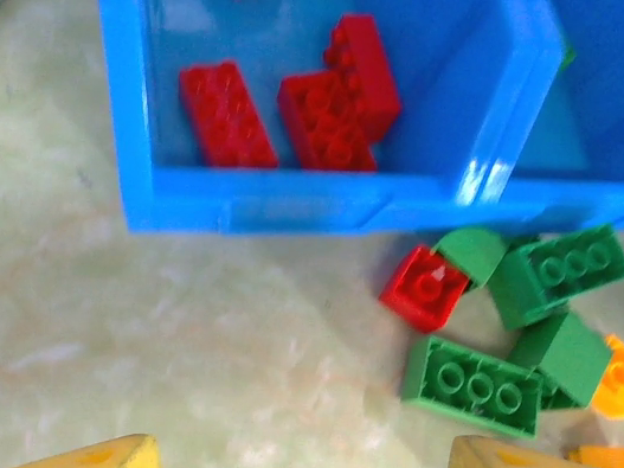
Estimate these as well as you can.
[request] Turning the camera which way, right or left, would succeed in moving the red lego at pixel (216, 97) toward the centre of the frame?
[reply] left
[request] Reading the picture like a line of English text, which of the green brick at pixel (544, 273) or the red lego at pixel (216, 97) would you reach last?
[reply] the green brick
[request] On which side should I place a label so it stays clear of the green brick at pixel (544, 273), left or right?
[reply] left
